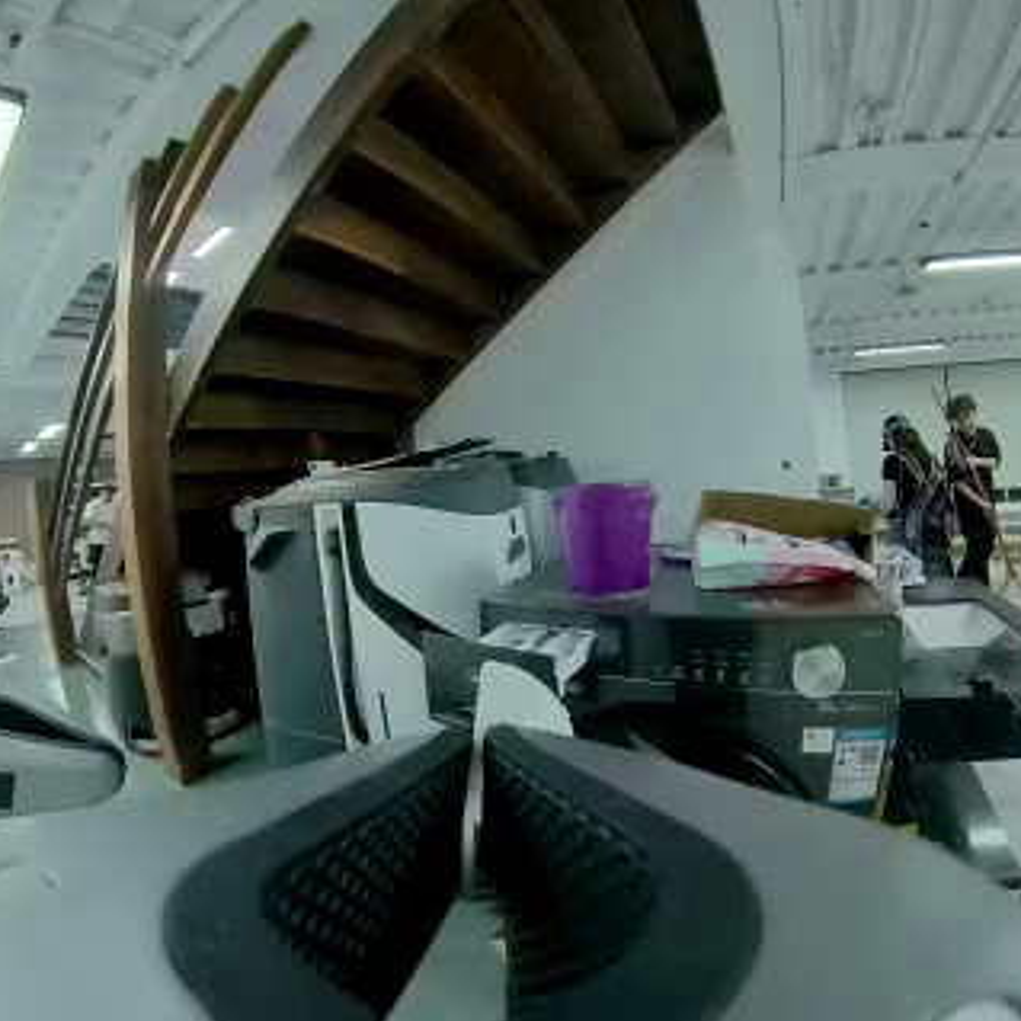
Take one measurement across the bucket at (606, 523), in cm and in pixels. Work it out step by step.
Physical size ≈ 13.4 cm
Edges: (564, 539), (648, 539)
Size in pixels = 648 - 564 = 84 px
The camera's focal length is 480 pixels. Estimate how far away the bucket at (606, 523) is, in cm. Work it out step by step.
Depth = focal length × physical size / size in pixels = 480 × 13.4 / 84 = 76.6 cm
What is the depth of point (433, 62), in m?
0.974
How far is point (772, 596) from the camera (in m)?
0.614
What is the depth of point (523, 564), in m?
1.228
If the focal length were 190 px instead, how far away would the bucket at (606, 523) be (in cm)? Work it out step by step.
Depth = focal length × physical size / size in pixels = 190 × 13.4 / 84 = 30.3 cm
